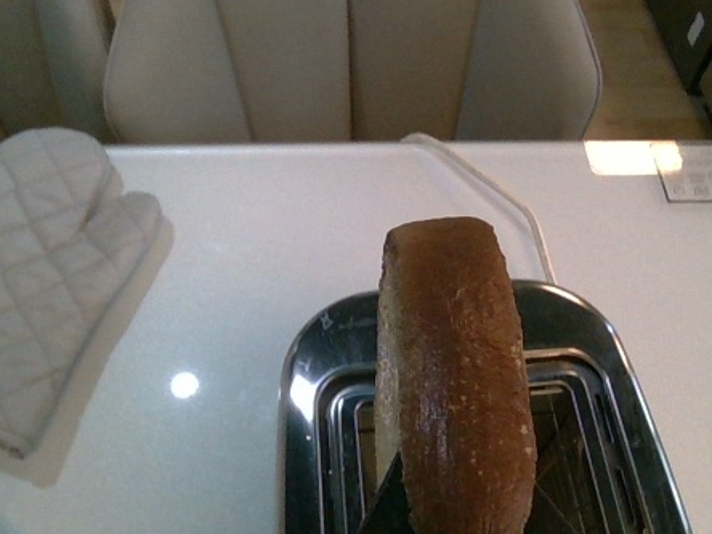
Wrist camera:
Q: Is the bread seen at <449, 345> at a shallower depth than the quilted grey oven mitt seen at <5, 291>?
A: yep
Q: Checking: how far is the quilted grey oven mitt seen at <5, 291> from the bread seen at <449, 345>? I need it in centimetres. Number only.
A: 47.9
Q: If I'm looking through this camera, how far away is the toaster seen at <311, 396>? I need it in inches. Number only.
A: 10.3
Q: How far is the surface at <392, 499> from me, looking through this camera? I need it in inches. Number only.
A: 3.1
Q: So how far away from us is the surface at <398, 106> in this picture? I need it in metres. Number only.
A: 0.750
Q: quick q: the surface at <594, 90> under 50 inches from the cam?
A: yep
